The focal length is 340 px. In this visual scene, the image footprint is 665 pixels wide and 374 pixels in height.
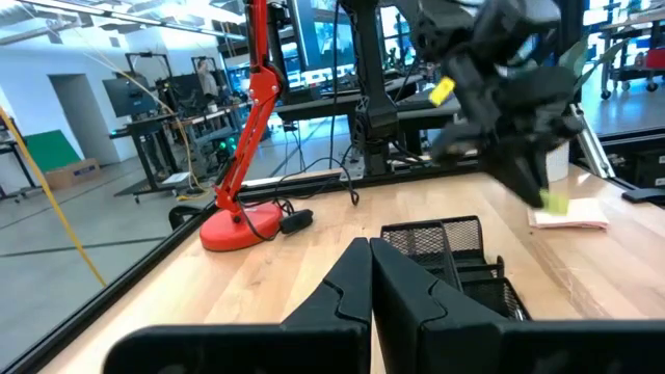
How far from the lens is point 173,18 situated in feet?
15.07

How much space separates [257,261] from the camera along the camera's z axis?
0.49 m

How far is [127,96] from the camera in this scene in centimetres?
362.3

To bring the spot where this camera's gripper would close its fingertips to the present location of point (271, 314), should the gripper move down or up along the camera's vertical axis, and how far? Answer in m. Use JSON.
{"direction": "down", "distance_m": 0.117}

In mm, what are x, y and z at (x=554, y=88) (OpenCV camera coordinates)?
(221, -103, 336)

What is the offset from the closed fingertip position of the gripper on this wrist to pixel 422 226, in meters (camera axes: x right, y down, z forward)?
(0.064, 0.012, 0.177)

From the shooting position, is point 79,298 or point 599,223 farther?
point 79,298

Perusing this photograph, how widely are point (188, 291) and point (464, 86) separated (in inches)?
17.06

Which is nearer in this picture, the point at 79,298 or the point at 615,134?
the point at 615,134

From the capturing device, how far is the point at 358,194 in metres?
0.66

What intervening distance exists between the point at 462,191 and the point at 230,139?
454.3 cm

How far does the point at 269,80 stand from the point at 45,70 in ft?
19.54

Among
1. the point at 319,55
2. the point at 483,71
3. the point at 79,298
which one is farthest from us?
the point at 79,298

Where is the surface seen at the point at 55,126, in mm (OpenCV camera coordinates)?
(-4046, -931, 4817)

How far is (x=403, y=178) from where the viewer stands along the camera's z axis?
0.68m

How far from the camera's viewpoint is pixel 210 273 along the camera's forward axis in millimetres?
478

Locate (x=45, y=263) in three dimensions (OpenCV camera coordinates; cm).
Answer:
(-241.6, 60.7, 277.4)

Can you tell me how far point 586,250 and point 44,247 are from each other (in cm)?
410.2

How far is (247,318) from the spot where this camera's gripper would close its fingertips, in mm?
307

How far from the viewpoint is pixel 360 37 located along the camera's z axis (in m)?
0.61

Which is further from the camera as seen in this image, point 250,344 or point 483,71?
point 483,71

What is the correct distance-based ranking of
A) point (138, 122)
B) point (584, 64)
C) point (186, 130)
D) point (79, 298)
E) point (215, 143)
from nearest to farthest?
point (584, 64), point (79, 298), point (138, 122), point (186, 130), point (215, 143)

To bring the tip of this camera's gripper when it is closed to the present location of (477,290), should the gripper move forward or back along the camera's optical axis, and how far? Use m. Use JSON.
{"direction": "forward", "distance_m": 0.197}

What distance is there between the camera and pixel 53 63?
464.5cm

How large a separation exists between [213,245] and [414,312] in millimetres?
522

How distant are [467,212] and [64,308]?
2513 millimetres

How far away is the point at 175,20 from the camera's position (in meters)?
4.61
